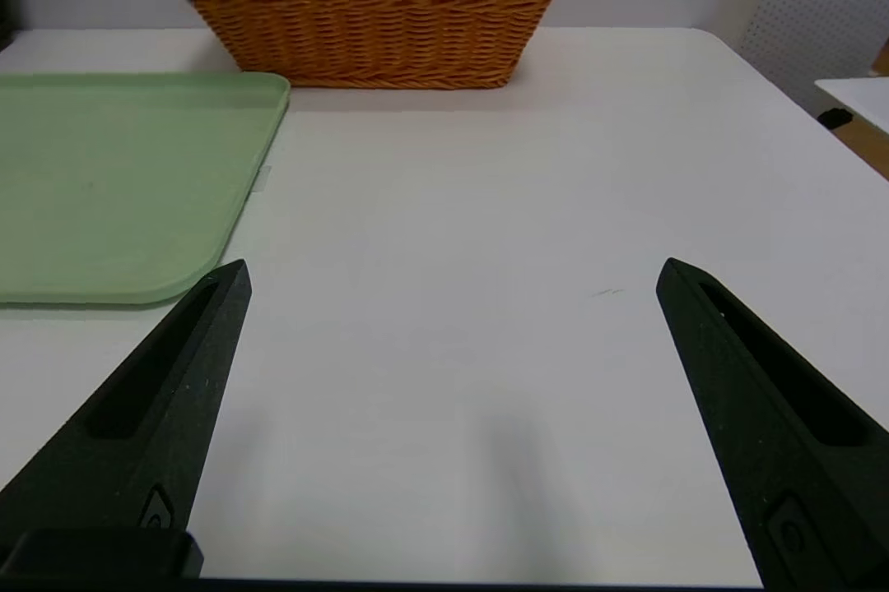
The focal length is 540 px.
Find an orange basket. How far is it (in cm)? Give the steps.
Location: (345, 43)
Opposite edges: (224, 44), (525, 44)
Size in the image = 525 - 224 = 301 px
True size ≈ 23.7 cm
Depth = focal length · true size / size in the image = 540 · 23.7 / 301 = 42.5 cm
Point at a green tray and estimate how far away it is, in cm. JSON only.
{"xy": [62, 182], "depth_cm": 32.8}
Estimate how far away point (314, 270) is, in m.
0.269
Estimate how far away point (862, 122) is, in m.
1.072
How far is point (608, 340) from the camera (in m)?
0.235
